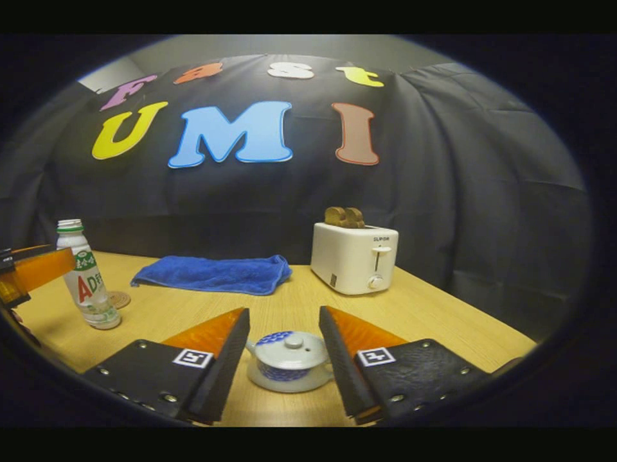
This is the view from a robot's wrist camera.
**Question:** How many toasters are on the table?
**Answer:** One

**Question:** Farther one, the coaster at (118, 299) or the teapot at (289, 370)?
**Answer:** The coaster

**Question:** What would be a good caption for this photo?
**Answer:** A robot gripper reaches toward a small lidded pot on a table, with colourful letters on a black curtain behind.

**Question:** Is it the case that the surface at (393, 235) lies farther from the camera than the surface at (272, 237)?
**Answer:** No

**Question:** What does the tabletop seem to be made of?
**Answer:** It seems to be made of light-coloured wood or a wood-look laminate.

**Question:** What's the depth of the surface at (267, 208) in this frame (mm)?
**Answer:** ~557 millimeters

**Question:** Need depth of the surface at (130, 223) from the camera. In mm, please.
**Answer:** ~482 millimeters

